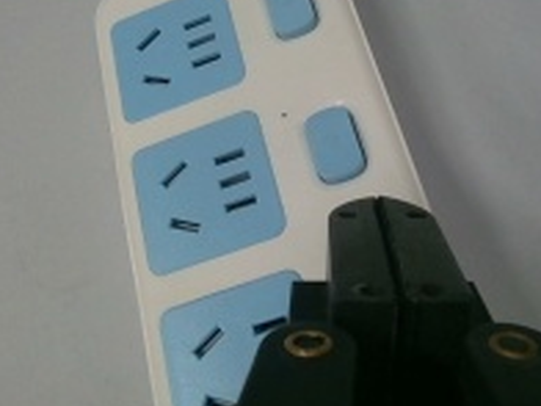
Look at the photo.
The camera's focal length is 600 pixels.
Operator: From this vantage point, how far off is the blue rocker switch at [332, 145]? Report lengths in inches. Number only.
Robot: 5.3
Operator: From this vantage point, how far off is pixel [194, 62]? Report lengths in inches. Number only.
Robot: 6.2
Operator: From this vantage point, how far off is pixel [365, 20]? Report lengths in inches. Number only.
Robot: 7.2
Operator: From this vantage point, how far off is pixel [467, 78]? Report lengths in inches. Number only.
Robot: 6.5
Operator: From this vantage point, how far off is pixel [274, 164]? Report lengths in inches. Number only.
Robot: 5.5
